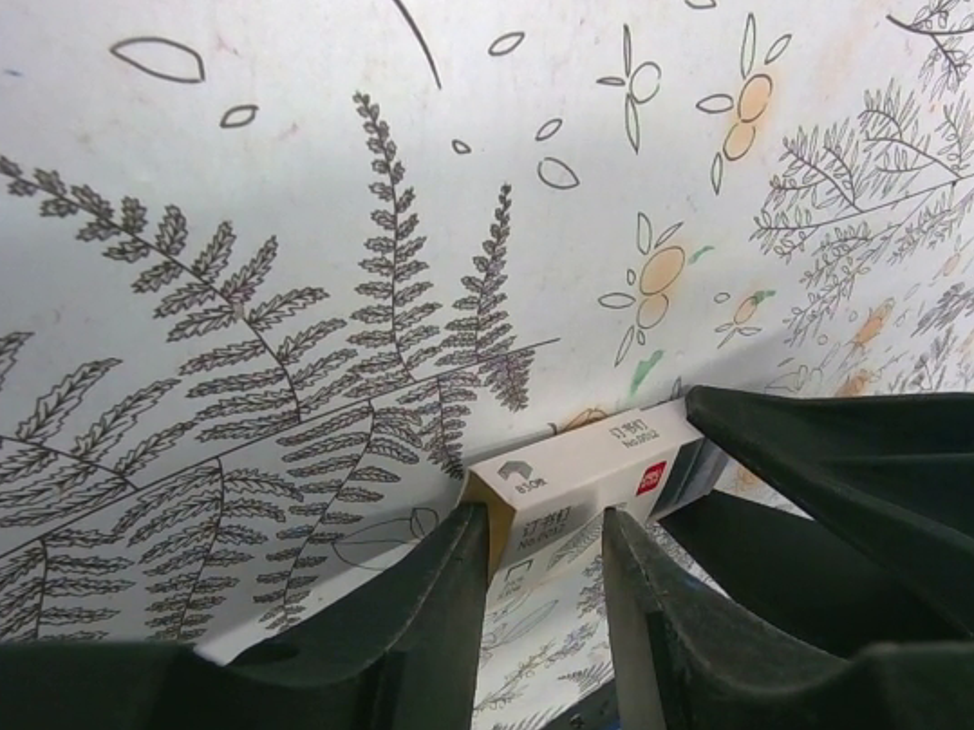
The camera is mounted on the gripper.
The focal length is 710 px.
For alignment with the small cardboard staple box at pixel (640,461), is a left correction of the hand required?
No.
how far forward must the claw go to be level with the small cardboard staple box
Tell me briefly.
1.6 cm or so.
